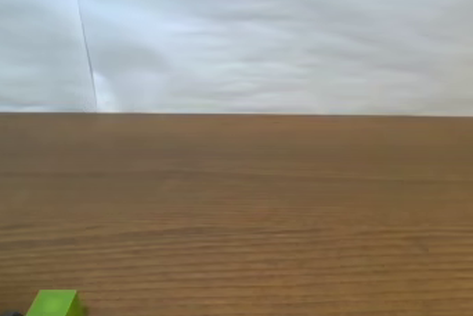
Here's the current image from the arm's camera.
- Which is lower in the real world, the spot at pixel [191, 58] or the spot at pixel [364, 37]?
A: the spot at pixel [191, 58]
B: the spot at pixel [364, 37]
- A
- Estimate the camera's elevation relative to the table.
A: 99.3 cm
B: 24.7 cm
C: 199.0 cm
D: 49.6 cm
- B
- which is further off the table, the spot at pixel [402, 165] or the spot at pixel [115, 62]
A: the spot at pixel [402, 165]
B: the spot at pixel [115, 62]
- B
